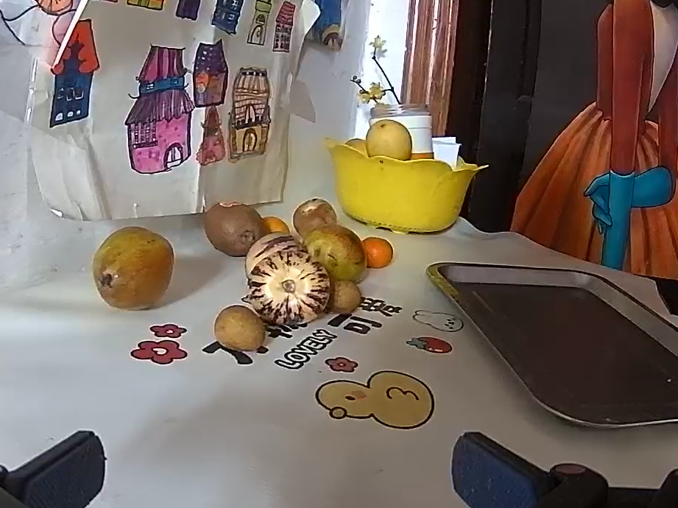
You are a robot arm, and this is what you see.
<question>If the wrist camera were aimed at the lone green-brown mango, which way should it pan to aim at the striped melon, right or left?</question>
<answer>right</answer>
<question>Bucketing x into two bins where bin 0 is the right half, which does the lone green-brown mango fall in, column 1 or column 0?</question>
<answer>column 1</answer>
